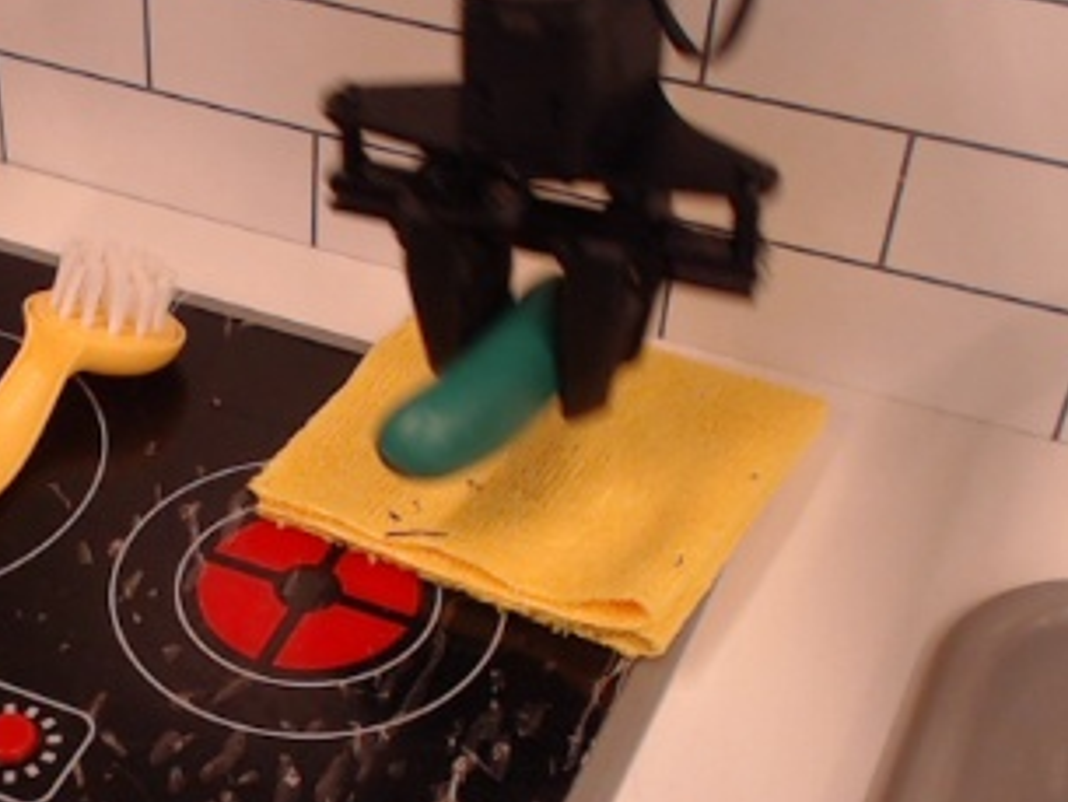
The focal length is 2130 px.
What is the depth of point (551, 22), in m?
0.426
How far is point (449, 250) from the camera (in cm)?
47.5
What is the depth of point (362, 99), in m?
0.475
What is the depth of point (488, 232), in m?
0.479
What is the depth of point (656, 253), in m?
0.460
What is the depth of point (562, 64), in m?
0.432
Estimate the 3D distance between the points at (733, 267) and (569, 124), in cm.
4.7
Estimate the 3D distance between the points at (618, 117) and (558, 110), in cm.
2.4
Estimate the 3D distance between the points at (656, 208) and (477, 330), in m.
0.061
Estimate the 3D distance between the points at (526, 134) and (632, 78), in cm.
3.0
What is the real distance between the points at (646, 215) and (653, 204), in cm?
0.4
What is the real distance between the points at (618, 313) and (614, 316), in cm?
0.1
